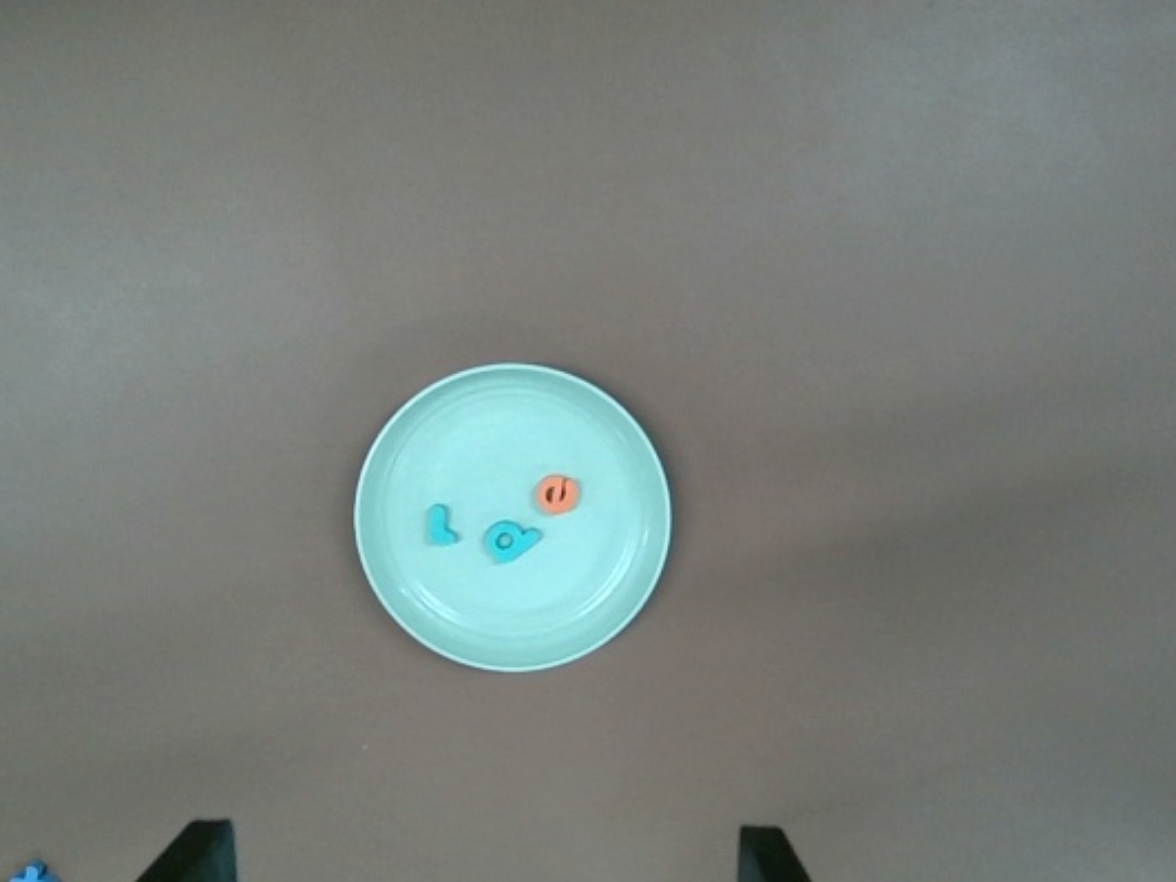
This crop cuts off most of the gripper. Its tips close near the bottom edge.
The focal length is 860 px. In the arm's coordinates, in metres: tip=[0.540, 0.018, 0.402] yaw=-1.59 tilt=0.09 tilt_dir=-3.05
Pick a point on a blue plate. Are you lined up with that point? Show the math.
Blue plate: at (513, 491)
Where the gripper would land: (522, 496)
Error right in the picture ≈ -0.005 m
Error up in the picture ≈ 0.003 m
Picture right, in the arm's axes = (cos(yaw), sin(yaw)) = (cos(-1.59), sin(-1.59)) = (-0.019, -1.000)
Picture up, in the arm's axes = (-sin(yaw), cos(yaw)) = (1.000, -0.019)
Move = error right · picture right + error up · picture up = -0.005 · (-0.019, -1.000) + 0.003 · (1.000, -0.019) = (0.003, 0.005) m
New position = tip + move = (0.540, 0.018) + (0.003, 0.005) = (0.543, 0.023) m
Distance to move = √(0.003² + 0.005²) = 0.006 m
Lined up (within 0.02 m)? 0.006 < 0.02, so yes
